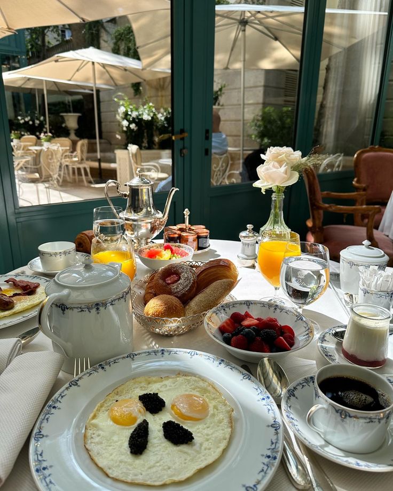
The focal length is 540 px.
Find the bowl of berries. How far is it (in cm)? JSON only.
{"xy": [258, 329], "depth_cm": 78.3}
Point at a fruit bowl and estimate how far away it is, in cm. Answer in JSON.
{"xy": [263, 313], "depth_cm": 86.4}
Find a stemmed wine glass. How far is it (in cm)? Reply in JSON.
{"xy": [305, 272], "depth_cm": 86.9}
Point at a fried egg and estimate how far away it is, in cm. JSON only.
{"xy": [159, 450], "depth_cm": 60.6}
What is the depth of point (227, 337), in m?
0.774
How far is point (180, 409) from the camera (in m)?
0.652
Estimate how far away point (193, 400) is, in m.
0.665
